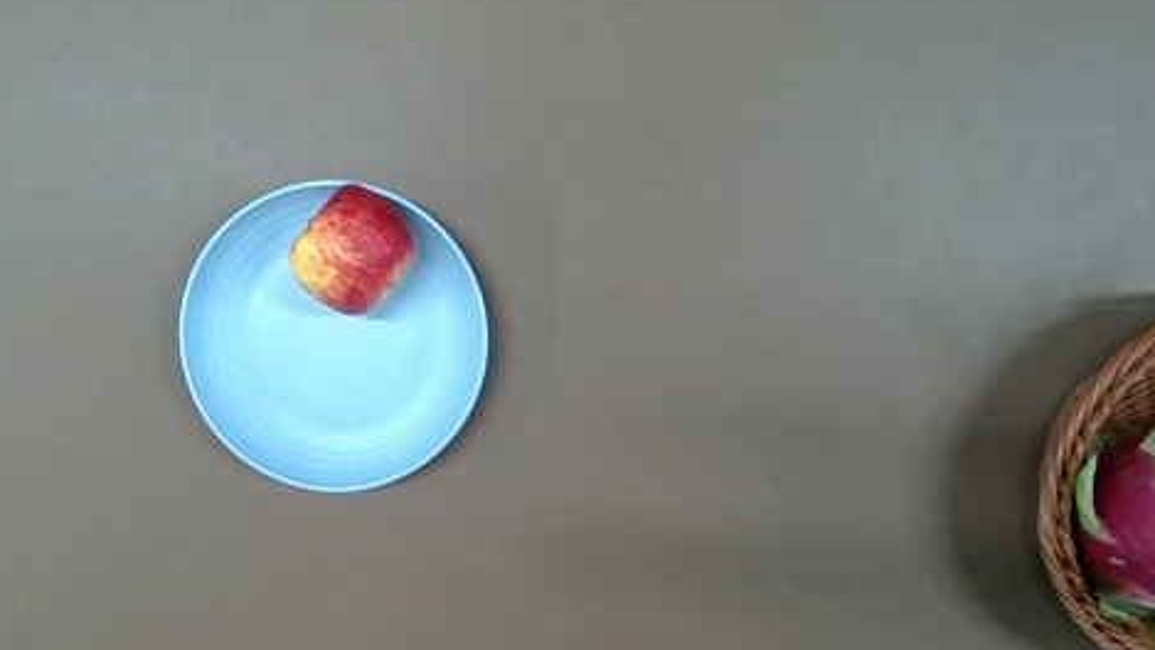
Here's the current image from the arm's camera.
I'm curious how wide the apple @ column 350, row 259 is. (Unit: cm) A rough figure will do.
approximately 6 cm

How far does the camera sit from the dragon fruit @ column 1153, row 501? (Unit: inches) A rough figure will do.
approximately 21 in

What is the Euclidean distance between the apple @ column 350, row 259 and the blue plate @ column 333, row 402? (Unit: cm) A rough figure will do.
approximately 12 cm

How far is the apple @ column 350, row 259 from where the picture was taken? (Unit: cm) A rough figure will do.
approximately 55 cm

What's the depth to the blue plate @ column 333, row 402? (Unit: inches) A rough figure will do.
approximately 25 in

